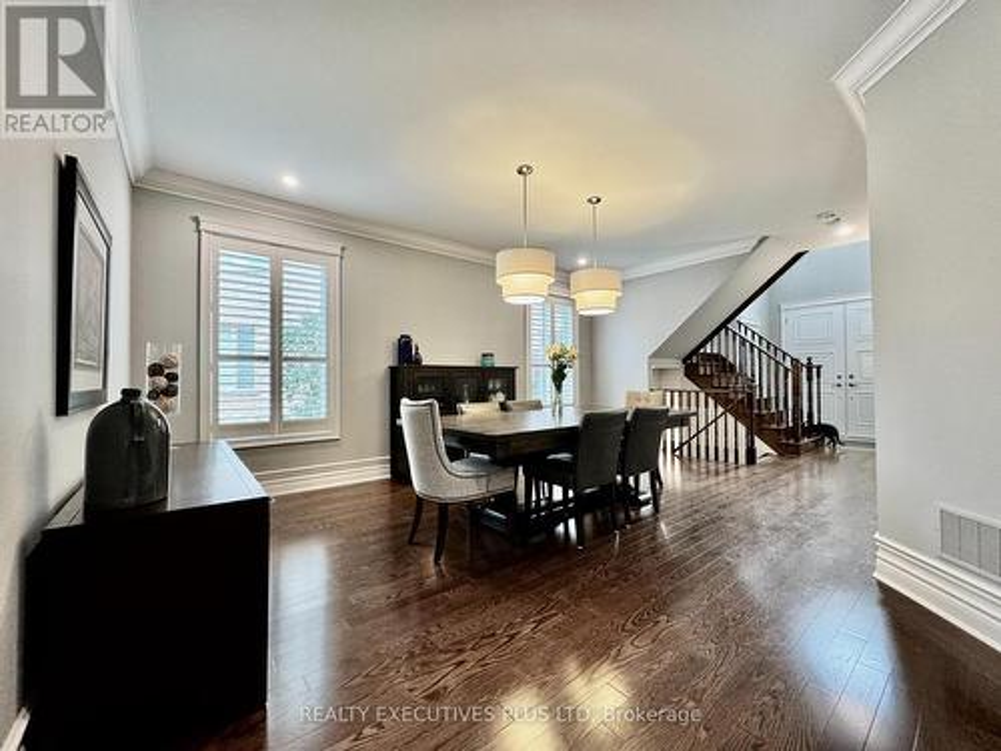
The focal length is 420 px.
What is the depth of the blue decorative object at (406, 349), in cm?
478.9
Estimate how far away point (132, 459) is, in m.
1.29
